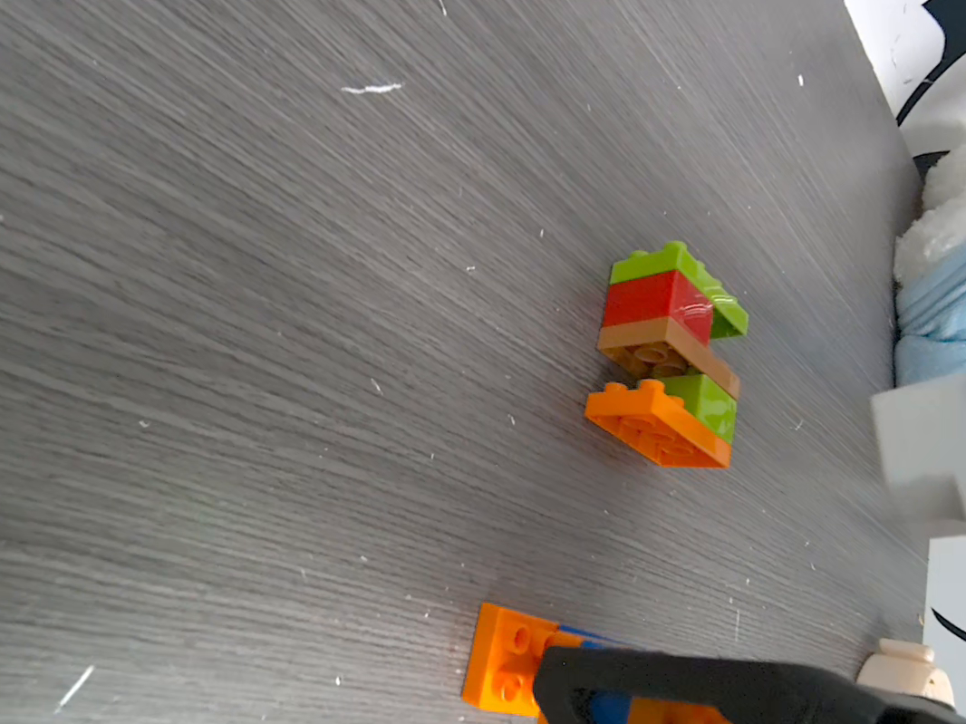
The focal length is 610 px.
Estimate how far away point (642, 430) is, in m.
0.263
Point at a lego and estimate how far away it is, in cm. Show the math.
Pixel: (652, 349)
Edge pixels: (599, 335), (724, 363)
Apparent span = √((724 - 599)² + (363 - 335)²) = 128 px
True span ≈ 5.6 cm
Depth = focal length · true span / apparent span = 610 · 5.6 / 128 = 26.7 cm
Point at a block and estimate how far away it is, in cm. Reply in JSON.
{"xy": [652, 420], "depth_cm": 24.0}
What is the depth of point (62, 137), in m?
0.136
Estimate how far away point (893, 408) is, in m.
0.143
